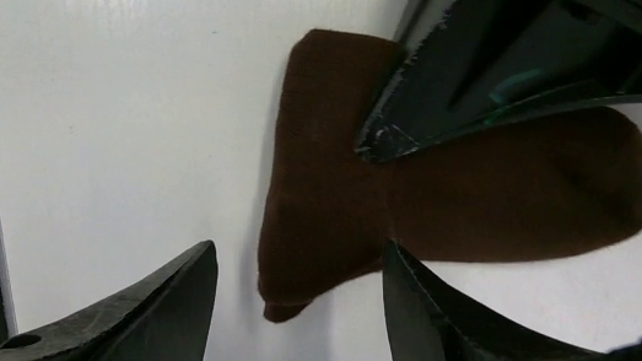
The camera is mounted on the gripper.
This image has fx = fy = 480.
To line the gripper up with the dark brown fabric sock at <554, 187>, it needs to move 10.4 cm right.
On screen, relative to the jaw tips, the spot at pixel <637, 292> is lower.
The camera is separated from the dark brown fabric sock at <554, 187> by 19.7 cm.
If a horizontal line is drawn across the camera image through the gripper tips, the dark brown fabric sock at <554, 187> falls above it.
